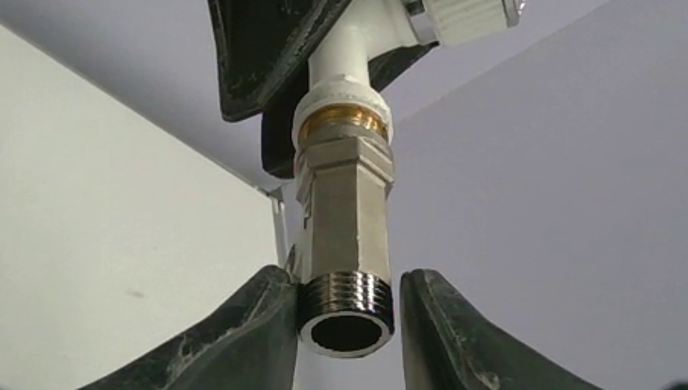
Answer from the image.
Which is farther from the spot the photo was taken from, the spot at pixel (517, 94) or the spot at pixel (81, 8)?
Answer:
spot at pixel (517, 94)
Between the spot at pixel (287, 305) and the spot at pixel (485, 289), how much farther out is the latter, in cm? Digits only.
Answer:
69.9
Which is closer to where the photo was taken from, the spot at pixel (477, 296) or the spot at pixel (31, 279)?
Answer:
spot at pixel (31, 279)
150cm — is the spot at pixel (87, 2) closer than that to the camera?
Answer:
Yes.
